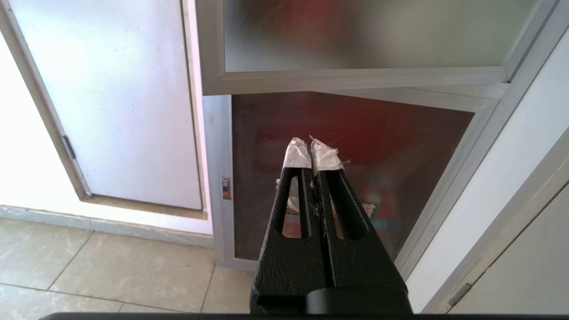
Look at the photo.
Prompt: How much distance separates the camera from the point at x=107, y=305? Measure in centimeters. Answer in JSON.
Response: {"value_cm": 105.4}

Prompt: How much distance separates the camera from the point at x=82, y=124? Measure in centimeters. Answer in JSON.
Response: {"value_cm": 102.7}

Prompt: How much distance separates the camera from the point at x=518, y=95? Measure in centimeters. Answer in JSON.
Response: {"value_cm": 56.1}

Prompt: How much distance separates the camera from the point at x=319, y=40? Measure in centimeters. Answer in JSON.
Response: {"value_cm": 40.1}

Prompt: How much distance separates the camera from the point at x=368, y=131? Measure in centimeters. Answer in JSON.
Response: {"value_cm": 66.3}

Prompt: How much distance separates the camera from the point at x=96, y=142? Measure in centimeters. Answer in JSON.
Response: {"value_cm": 107.5}

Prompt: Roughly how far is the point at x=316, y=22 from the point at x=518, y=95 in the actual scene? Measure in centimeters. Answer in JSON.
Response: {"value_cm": 46.7}

